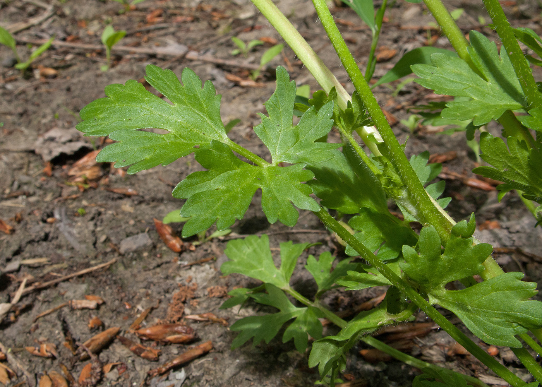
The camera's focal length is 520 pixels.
Operator: How wide does the young leaf @ [155, 113] measure?
A: 39 millimetres
B: 26 millimetres
Robot: B
Operator: In the real world, how long is the small stone @ [135, 243]?
Robot: 13 millimetres
Operator: Could you tell me the width of the small seedling @ [200, 235]?
Robot: 10 millimetres
Operator: how long the wood chip @ [182, 358] in real life
Robot: 23 millimetres
Operator: Figure out whether the twig on ground @ [101, 47] or the young leaf @ [155, 113] is nearer the camera.
A: the twig on ground
B: the young leaf
Robot: B
Operator: What is the longest measurement of the young leaf @ [155, 113]?
A: 37 millimetres
B: 17 millimetres
Robot: A
Operator: What is the true 3D distance from the twig on ground @ [101, 47] to the young leaf @ [155, 113]?
A: 297 millimetres
B: 460 millimetres
C: 712 millimetres
D: 192 millimetres
Robot: D
